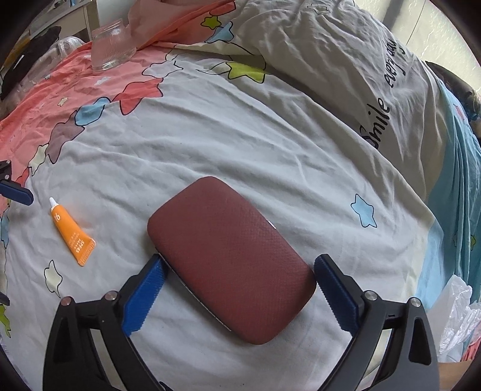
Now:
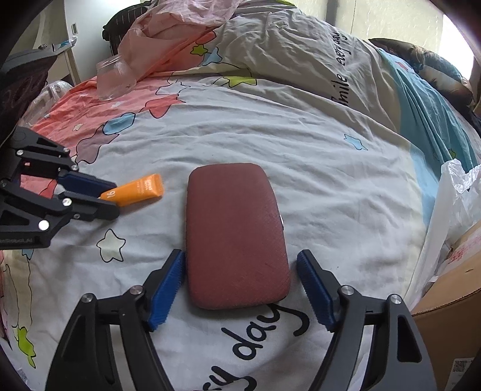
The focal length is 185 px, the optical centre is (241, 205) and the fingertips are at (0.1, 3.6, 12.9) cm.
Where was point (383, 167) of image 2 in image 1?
[381, 264]
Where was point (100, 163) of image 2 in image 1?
[58, 168]
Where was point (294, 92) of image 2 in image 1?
[309, 107]
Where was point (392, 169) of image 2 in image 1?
[393, 264]
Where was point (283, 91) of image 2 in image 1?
[295, 101]
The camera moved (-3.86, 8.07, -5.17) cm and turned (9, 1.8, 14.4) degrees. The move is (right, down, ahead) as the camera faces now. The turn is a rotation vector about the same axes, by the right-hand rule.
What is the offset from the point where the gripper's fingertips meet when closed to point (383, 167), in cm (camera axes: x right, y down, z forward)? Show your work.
In image 1: (381, 264)
Lens distortion: too large to triangulate
Depth by eye ≈ 16.8 cm
Right of the camera ≈ 16.8 cm
Down from the camera ≈ -4.5 cm
Offset = (right, down, depth) - fingertips = (16.8, -4.5, 16.8) - (0.1, 3.6, 12.9) = (16.7, -8.1, 3.9) cm
Would the fingertips close on that exact spot? no
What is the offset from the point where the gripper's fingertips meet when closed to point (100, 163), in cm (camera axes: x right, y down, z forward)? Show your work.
In image 1: (58, 168)
Lens distortion: too large to triangulate
Depth by eye ≈ 16.9 cm
Right of the camera ≈ -16.8 cm
Down from the camera ≈ -5.0 cm
Offset = (right, down, depth) - fingertips = (-16.8, -5.0, 16.9) - (0.1, 3.6, 12.9) = (-16.9, -8.6, 4.0) cm
Would the fingertips close on that exact spot? no
